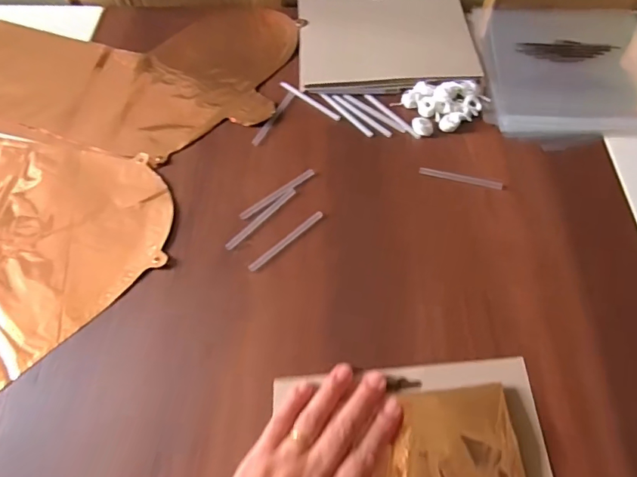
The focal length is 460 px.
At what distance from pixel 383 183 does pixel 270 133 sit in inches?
5.11

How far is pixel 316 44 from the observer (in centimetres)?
53.9

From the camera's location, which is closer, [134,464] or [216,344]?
[134,464]

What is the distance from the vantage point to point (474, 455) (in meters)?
0.306

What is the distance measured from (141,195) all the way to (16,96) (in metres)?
0.211

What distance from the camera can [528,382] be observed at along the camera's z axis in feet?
1.089

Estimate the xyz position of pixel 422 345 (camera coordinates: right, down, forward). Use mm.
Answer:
(83, 85, 360)

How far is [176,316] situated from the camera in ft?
1.284

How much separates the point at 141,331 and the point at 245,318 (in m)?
0.079

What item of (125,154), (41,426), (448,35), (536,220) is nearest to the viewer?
(41,426)

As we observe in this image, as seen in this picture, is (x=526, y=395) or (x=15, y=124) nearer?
(x=526, y=395)

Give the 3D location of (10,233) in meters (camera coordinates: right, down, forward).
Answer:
(-0.261, -0.005, 0.446)

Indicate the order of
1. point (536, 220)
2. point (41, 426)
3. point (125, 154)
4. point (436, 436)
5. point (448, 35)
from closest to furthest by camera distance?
1. point (436, 436)
2. point (41, 426)
3. point (536, 220)
4. point (125, 154)
5. point (448, 35)

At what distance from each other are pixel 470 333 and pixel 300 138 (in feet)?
0.834

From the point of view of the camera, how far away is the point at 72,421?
35.8 cm

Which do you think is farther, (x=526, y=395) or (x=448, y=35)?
(x=448, y=35)

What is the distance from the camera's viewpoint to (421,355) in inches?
14.00

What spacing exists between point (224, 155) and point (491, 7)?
15.25 inches

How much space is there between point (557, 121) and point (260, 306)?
35.8cm

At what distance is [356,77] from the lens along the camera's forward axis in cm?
51.7

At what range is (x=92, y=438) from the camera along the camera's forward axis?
1.155 ft

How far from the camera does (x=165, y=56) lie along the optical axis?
55.6 cm

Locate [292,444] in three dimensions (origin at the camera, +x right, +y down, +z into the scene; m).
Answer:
(-0.016, 0.136, 0.313)
